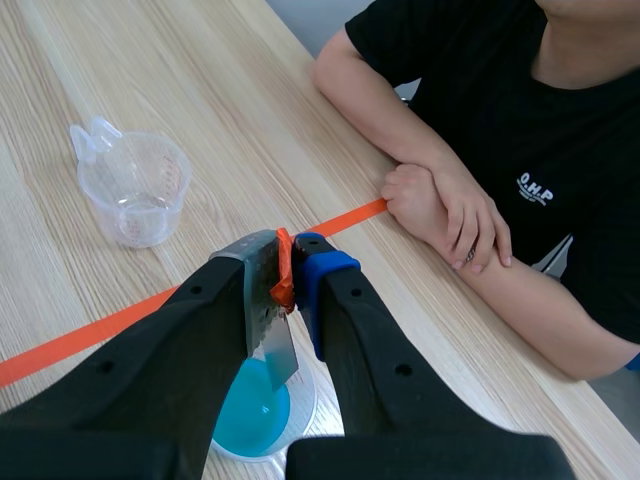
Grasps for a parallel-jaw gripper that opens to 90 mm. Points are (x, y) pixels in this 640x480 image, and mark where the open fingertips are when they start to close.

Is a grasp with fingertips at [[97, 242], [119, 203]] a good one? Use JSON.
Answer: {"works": true}

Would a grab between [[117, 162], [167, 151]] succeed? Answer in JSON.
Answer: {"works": false, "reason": "finger_hits_object"}

